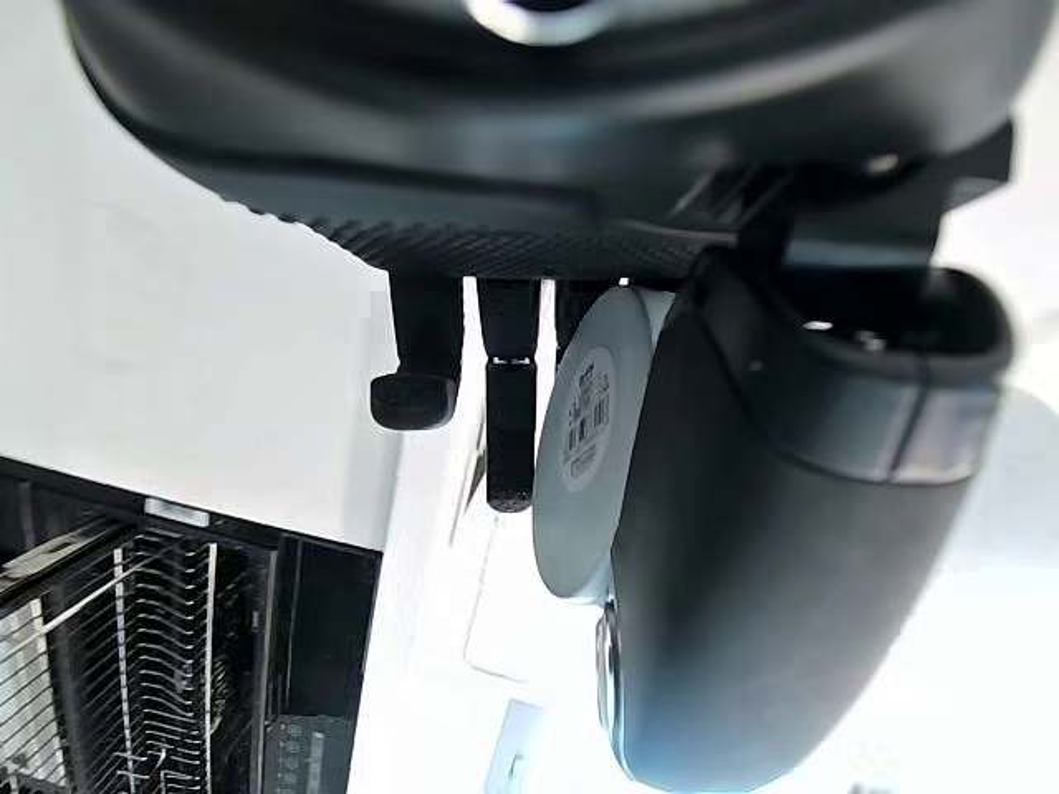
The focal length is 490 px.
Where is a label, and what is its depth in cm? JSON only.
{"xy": [589, 404], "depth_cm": 10.1}
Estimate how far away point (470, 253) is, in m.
0.09
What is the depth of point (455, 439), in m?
0.39
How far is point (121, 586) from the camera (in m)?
0.51
